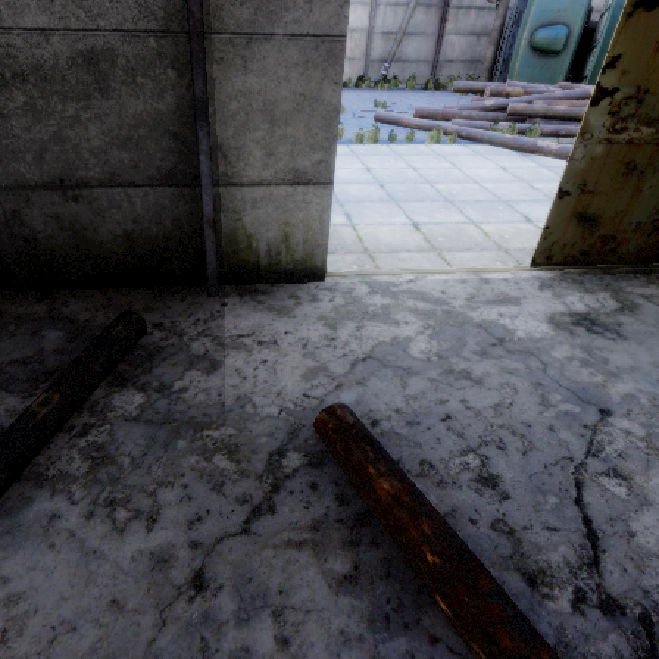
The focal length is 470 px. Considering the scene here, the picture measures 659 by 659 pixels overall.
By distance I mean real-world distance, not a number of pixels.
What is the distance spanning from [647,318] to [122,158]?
585 cm

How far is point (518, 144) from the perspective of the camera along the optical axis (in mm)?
11835

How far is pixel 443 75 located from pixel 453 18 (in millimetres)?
2031

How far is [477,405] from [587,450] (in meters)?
0.84

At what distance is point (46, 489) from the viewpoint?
9.92 feet

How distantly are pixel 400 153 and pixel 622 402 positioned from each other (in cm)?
840

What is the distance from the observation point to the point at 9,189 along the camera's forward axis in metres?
4.38

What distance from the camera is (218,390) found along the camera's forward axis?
3986 mm

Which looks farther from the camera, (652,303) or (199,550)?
(652,303)

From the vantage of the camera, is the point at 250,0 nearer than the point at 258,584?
No

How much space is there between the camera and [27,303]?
15.7ft

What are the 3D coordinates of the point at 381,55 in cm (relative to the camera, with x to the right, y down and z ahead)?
(202, -1121, 1966)

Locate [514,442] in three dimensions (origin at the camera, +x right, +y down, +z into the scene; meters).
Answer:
(1.42, 0.88, 3.84)

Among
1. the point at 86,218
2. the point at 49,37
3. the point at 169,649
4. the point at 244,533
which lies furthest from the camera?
the point at 86,218

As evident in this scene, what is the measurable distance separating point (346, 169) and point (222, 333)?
639cm

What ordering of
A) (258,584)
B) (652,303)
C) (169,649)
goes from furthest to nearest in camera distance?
(652,303) → (258,584) → (169,649)

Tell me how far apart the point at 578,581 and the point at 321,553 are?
1528 millimetres

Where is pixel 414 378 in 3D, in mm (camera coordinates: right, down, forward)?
(740, 450, 4364)

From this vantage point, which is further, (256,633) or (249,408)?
(249,408)

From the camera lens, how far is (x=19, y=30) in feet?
12.2

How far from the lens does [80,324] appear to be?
4.58m

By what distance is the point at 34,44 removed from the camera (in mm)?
3793

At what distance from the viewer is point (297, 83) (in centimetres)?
441
